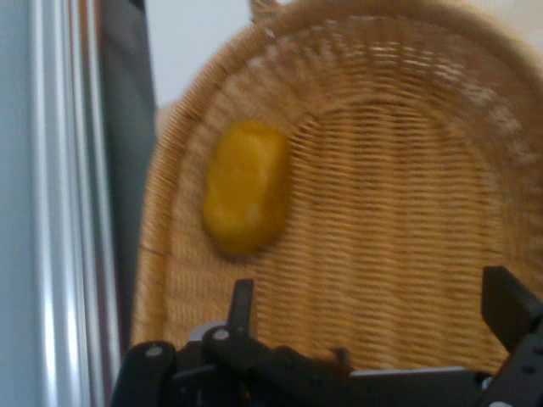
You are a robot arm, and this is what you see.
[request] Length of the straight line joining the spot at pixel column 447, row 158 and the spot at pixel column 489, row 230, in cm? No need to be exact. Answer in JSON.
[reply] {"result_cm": 5}
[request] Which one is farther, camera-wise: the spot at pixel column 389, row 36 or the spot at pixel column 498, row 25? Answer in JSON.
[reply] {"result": "spot at pixel column 389, row 36"}
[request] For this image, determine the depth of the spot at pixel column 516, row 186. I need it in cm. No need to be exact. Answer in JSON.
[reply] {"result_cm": 31}
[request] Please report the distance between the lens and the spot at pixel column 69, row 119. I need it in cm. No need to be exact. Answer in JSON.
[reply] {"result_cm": 64}
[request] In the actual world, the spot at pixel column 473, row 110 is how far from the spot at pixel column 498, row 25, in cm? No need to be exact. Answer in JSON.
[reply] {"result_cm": 6}
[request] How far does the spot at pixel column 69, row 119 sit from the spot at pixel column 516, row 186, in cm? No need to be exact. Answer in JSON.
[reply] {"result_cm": 53}
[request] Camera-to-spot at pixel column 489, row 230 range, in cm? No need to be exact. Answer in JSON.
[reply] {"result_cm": 32}
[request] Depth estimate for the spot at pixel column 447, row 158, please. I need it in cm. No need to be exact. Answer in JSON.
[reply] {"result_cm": 33}
